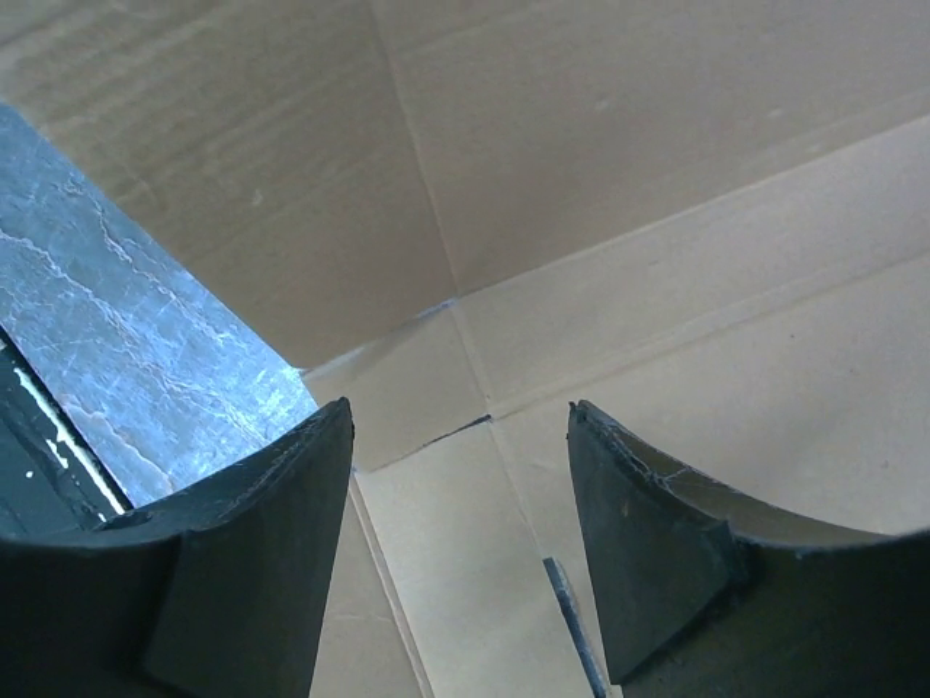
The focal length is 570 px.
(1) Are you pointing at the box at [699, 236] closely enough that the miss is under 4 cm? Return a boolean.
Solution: false
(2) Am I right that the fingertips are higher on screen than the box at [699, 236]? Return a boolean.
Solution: False.
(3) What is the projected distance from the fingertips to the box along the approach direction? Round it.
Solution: 10 cm in the pointing direction.
